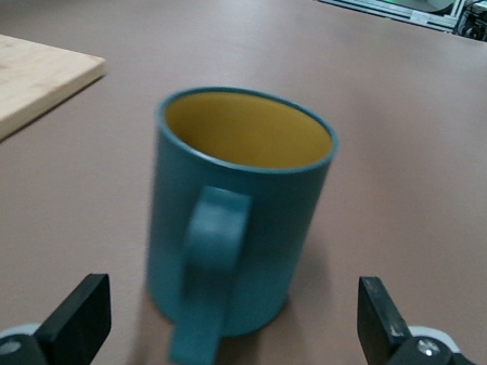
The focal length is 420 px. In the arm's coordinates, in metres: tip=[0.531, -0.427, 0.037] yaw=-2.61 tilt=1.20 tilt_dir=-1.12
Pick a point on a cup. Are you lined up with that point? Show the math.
Cup: pixel (248, 216)
Where the gripper would land if lowered vertically: (236, 284)
Gap right in the picture ≈ -0.001 m
Gap up in the picture ≈ 0.002 m
Picture right, in the arm's axes = (cos(yaw), sin(yaw)) = (cos(-2.61), sin(-2.61)) = (-0.862, -0.507)
Picture up, in the arm's axes = (-sin(yaw), cos(yaw)) = (0.507, -0.862)
Move = gap right · picture right + gap up · picture up = -0.001 · (-0.862, -0.507) + 0.002 · (0.507, -0.862) = (0.002, -0.001) m
New position = tip + move = (0.531, -0.427) + (0.002, -0.001) = (0.533, -0.428) m
Length of the move = √(0.002² + (-0.001)²) = 0.002 m
Lined up (within 0.02 m)? 0.002 < 0.02, so yes
